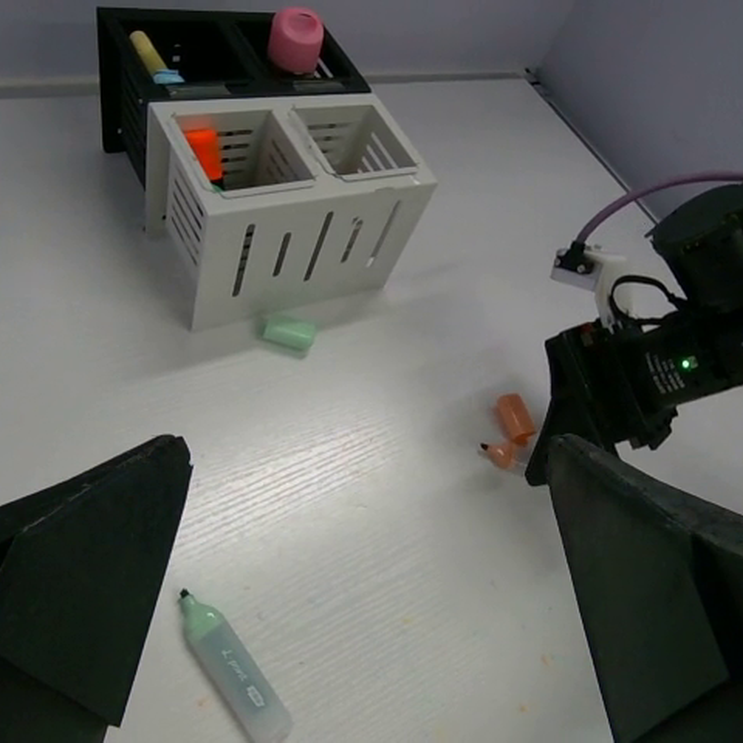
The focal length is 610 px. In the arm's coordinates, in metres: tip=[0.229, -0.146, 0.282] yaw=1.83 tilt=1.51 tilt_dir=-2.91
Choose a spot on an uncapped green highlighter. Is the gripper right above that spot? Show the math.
Uncapped green highlighter: pixel (234, 666)
Going straight down, the gripper lands at: (237, 655)
Gap right in the picture ~ -0.001 m
Gap up in the picture ~ -0.006 m
Picture right, in the arm's axes = (cos(yaw), sin(yaw)) = (cos(1.83), sin(1.83)) = (-0.256, 0.967)
Picture up, in the arm's axes = (-sin(yaw), cos(yaw)) = (-0.967, -0.256)
Move = gap right * picture right + gap up * picture up = -0.001 * (-0.256, 0.967) + (-0.006) * (-0.967, -0.256) = (0.006, 0.001) m
Target = tip + move = (0.229, -0.146) + (0.006, 0.001) = (0.235, -0.145) m
Distance to move = sqrt(0.006**2 + 0.001**2) = 0.006 m
Lined up (within 0.02 m)? 0.006 < 0.02, so yes
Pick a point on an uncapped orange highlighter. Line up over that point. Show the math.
Uncapped orange highlighter: pixel (499, 455)
Going straight down, the gripper lands at: (237, 655)
Gap right in the picture ~ 0.193 m
Gap up in the picture ~ 0.164 m
Picture right, in the arm's axes = (cos(yaw), sin(yaw)) = (cos(1.83), sin(1.83)) = (-0.256, 0.967)
Picture up, in the arm's axes = (-sin(yaw), cos(yaw)) = (-0.967, -0.256)
Move = gap right * picture right + gap up * picture up = 0.193 * (-0.256, 0.967) + 0.164 * (-0.967, -0.256) = (-0.208, 0.145) m
Target = tip + move = (0.229, -0.146) + (-0.208, 0.145) = (0.021, -0.001) m
Distance to move = sqrt((-0.208)**2 + 0.145**2) = 0.254 m
Lined up before the move (within 0.02 m)? 0.254 >= 0.02, so no
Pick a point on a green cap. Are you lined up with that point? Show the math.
Green cap: pixel (290, 332)
Going straight down, the gripper lands at: (237, 655)
Gap right in the picture ~ 0.008 m
Gap up in the picture ~ 0.238 m
Picture right, in the arm's axes = (cos(yaw), sin(yaw)) = (cos(1.83), sin(1.83)) = (-0.256, 0.967)
Picture up, in the arm's axes = (-sin(yaw), cos(yaw)) = (-0.967, -0.256)
Move = gap right * picture right + gap up * picture up = 0.008 * (-0.256, 0.967) + 0.238 * (-0.967, -0.256) = (-0.232, -0.053) m
Target = tip + move = (0.229, -0.146) + (-0.232, -0.053) = (-0.003, -0.199) m
Distance to move = sqrt((-0.232)**2 + (-0.053)**2) = 0.238 m
Lined up (within 0.02 m)? 0.238 >= 0.02, so no
